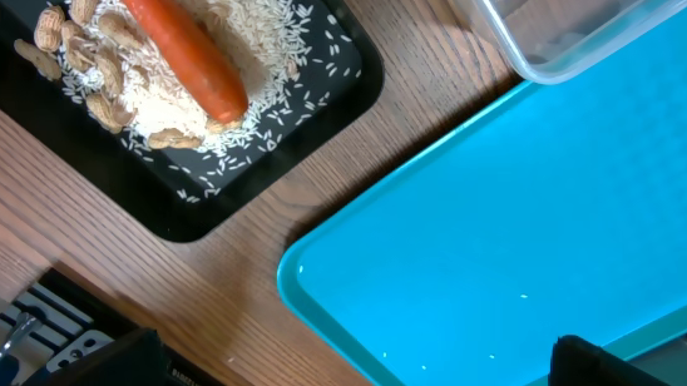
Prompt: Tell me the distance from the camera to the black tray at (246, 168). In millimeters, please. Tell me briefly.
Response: About 295 millimetres.

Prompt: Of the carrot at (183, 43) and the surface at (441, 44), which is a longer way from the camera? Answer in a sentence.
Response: The surface at (441, 44), it's more distant.

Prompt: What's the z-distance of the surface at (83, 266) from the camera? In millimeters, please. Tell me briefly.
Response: Close to 333 millimetres.

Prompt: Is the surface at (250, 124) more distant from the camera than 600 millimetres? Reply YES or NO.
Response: NO

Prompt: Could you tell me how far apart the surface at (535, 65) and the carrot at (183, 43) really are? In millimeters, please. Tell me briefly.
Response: About 183 millimetres apart.

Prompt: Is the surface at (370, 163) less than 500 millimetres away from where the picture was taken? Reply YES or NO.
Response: YES

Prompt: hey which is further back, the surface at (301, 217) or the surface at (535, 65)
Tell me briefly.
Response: The surface at (301, 217), I'd say.

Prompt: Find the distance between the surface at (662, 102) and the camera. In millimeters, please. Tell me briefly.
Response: Close to 281 millimetres.

